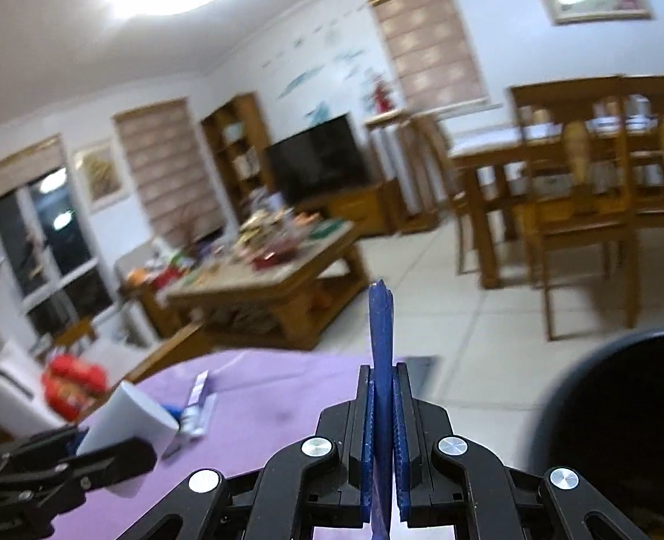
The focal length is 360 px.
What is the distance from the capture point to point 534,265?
5.234 ft

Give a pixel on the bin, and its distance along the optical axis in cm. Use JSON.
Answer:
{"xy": [663, 337], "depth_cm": 20.3}

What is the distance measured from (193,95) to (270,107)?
3.823 feet

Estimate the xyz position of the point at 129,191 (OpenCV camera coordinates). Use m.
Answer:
(-2.257, -0.893, 3.439)

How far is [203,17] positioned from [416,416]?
390.1cm

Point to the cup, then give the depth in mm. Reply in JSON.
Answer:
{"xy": [128, 417], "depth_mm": 138}

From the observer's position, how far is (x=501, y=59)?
8.203ft

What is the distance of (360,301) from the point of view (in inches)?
89.13

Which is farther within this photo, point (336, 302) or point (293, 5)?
point (293, 5)

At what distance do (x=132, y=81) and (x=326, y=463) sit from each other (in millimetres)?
4725

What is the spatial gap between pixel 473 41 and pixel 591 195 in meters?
2.38

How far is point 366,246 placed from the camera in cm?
327.3

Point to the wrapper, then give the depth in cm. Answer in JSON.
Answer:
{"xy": [380, 328], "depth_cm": 11.6}

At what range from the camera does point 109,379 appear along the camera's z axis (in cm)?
162.9

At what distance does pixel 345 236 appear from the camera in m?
2.22

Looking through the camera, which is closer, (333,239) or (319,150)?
(333,239)

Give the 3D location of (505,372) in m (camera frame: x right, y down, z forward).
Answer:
(0.660, 0.389, 1.213)

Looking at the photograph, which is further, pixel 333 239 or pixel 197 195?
pixel 197 195

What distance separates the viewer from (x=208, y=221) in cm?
424.5

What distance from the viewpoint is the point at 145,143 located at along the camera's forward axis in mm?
3589
